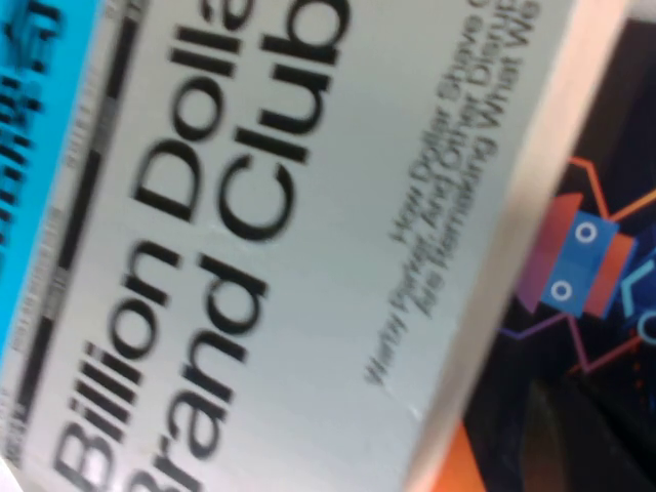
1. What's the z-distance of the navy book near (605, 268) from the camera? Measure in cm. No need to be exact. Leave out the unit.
12
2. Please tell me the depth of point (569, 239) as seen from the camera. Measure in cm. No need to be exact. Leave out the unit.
12
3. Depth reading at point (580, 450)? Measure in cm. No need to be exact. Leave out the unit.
9
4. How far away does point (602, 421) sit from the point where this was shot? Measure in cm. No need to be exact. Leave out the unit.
10
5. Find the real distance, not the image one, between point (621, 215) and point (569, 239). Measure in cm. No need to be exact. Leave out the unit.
1
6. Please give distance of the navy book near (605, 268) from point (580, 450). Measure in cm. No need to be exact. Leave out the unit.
4
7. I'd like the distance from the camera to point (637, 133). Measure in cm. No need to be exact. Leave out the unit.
11
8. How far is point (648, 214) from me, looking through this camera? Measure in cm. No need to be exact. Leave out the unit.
11
